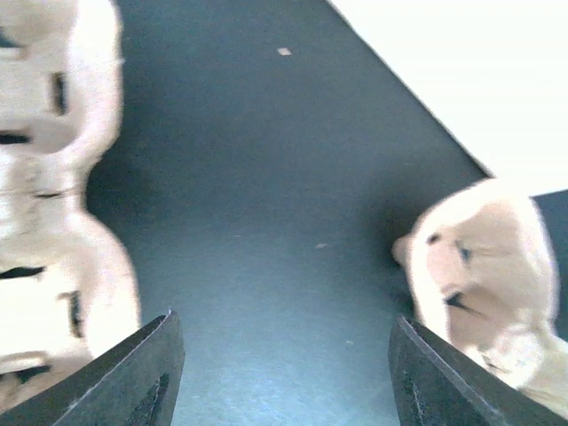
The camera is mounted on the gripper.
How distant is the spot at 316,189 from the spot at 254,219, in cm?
About 4.4 cm, straight-line.
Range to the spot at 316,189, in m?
0.217 m, roughly.
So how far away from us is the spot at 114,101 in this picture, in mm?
It's 135 mm away.
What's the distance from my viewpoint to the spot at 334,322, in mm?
216 mm.
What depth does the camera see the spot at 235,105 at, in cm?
It's roughly 20.3 cm from the lens.
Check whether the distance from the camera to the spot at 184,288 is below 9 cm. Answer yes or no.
No.
